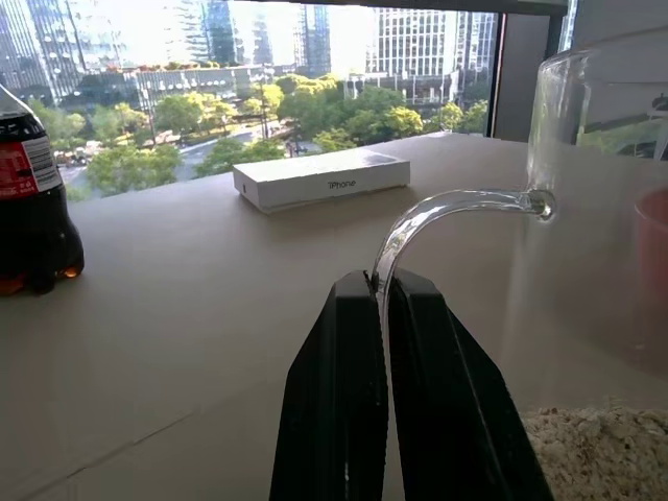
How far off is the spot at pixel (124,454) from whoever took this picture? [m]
0.146 m.

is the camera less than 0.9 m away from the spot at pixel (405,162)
Yes.

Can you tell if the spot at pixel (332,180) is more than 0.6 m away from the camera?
No.

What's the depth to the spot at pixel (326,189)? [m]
0.417 m.

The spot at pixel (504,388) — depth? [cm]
6.5 cm.

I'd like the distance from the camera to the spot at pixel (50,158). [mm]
257 mm.

